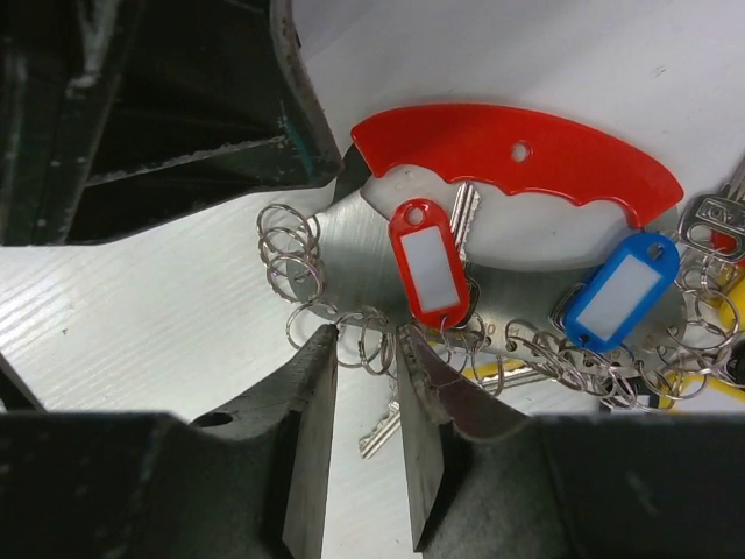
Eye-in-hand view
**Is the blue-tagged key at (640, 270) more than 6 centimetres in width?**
No

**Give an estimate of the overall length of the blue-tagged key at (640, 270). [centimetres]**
4.8 centimetres

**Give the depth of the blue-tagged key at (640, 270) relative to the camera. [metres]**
0.159 metres

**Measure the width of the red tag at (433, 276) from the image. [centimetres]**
2.1 centimetres

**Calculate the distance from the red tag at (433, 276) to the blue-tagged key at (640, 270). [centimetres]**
7.2 centimetres

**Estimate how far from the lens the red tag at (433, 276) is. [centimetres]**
16.6 centimetres

